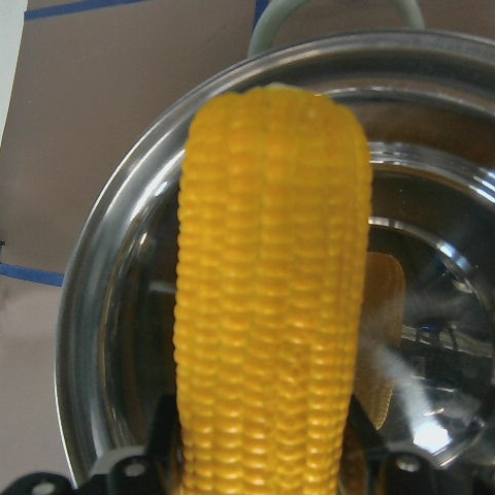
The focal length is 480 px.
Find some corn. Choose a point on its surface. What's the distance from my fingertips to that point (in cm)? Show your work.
Where the fingertips would meet: at (253, 420), depth ≈ 16.0 cm
Corn: at (276, 191), depth ≈ 11.7 cm
Ahead = object depth - fingertip depth = 11.7 - 16.0 = -4.3 cm
Right of the fingertips ≈ 0.3 cm
Down from the fingertips ≈ -7.2 cm
Total distance = sqrt(ahead^2 + right^2 + down^2) = sqrt((-4.3)^2 + 0.3^2 + (-7.2)^2) = 8.4 cm
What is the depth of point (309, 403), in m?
0.124
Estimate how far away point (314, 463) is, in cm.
12.6
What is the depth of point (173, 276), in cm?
24.9
